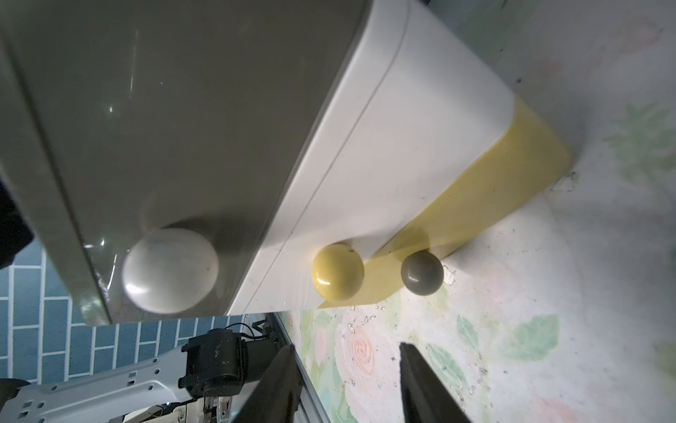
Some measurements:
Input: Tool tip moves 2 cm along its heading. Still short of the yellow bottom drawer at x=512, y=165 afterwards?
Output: Yes
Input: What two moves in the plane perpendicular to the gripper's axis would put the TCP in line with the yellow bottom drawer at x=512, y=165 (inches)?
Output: Move the gripper 3.1 in right and 2.3 in up.
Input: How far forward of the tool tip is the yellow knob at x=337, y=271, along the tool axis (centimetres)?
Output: 3.3 cm.
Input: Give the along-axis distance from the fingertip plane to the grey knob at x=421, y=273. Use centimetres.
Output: That'd be 6.3 cm.
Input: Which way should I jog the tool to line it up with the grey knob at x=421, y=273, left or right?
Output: Looks like right.
